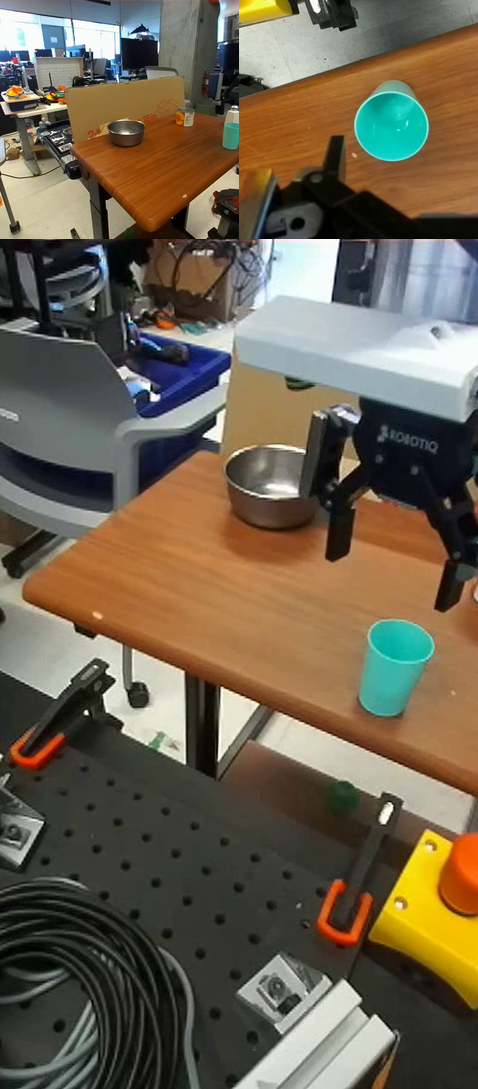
[INFO] nearer of pixel (x=259, y=72) and pixel (x=430, y=106): pixel (x=430, y=106)
[INFO] the small round teal plastic cup @ (x=392, y=123) range from camera (millimetres): 282
[INFO] spatial distance pixel (x=460, y=138) to the small round teal plastic cup @ (x=392, y=123) (millimetres): 65
[INFO] camera range to pixel (x=397, y=96) (millimetres): 278
[INFO] pixel (x=460, y=138) depth estimate (millimetres): 283
